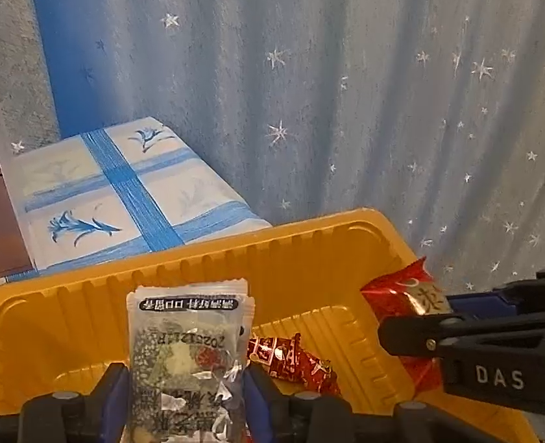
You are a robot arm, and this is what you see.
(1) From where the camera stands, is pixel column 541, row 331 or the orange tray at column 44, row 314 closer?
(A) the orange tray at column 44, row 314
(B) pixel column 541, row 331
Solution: B
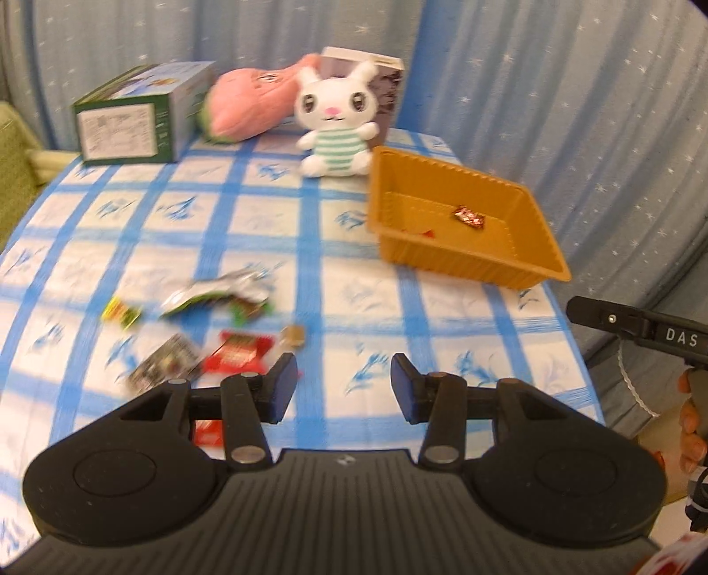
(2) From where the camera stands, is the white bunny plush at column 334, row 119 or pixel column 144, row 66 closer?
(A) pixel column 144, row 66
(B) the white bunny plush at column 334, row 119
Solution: B
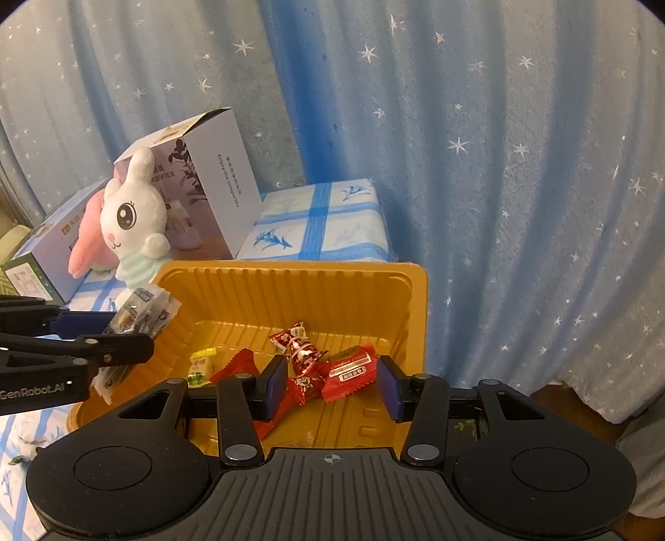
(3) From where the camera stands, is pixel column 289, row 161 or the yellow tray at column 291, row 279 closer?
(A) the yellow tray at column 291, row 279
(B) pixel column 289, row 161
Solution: A
